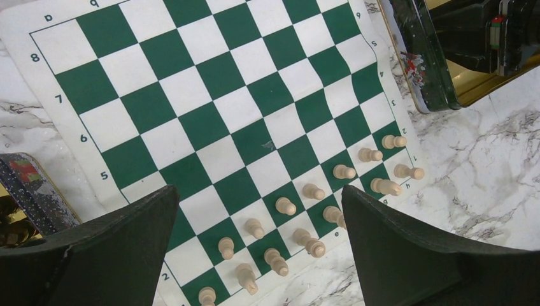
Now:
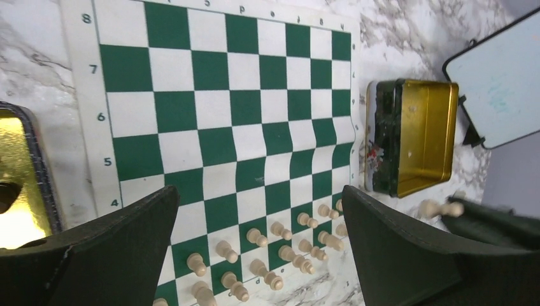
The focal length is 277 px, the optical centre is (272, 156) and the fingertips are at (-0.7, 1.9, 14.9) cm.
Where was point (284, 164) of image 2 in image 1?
[291, 118]
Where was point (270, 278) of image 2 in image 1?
[310, 245]
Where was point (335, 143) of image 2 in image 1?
[350, 72]
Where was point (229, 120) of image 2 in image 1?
[207, 96]
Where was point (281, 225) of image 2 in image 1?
[312, 186]
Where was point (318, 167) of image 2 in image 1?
[339, 108]
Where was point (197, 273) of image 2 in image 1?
[225, 257]
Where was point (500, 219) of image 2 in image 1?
out of view
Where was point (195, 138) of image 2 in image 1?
[178, 125]
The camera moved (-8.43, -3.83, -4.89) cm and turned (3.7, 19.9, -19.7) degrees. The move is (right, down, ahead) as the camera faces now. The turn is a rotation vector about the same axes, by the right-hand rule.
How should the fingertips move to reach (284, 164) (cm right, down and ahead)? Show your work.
Match in image 1: (291, 118)
Lens distortion: small
Corrected for the turn = (291, 118) rotated by (-3.7, -19.9, 19.7) degrees = (204, 127)
Shift in x = 204 − 284 = -80 px
Pixels from centre = 204 − 272 = -68 px
Depth = (focal length × move right − pixels from centre × move ahead) / shift = (277 × (-8.43) − (-68) × (-4.89)) / (-80) = (-2335.11 − 332.52) / (-80) = -2667.63 / (-80) = 33.3 cm
Right of the camera = (x − centre x) × depth / focal length = (284 − 272) × 33.3 / 277 = 1.4 cm
Down from the camera = (y − centre y) × depth / focal length = (164 − 156) × 33.3 / 277 = 1.0 cm
Offset = (right, down, depth) − fingertips = (1.4, 1.0, 33.3) − (-0.7, 1.9, 14.9) = (2.1, -0.9, 18.4) cm
Between the fingers? no
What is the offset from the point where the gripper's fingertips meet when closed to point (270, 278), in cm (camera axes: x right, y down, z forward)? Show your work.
Match in image 1: (310, 245)
Lens distortion: small
Corrected for the turn = (310, 245) rotated by (-3.7, -19.9, 19.7) degrees = (176, 259)
Shift in x = 176 − 270 = -94 px
Pixels from centre = 176 − 272 = -96 px
Depth = (focal length × move right − pixels from centre × move ahead) / shift = (277 × (-8.43) − (-96) × (-4.89)) / (-94) = (-2335.11 − 469.44) / (-94) = -2804.55 / (-94) = 29.8 cm
Right of the camera = (x − centre x) × depth / focal length = (270 − 272) × 29.8 / 277 = -0.2 cm
Down from the camera = (y − centre y) × depth / focal length = (278 − 156) × 29.8 / 277 = 13.1 cm
Offset = (right, down, depth) − fingertips = (-0.2, 13.1, 29.8) − (-0.7, 1.9, 14.9) = (0.5, 11.2, 14.9) cm
Between the fingers? no
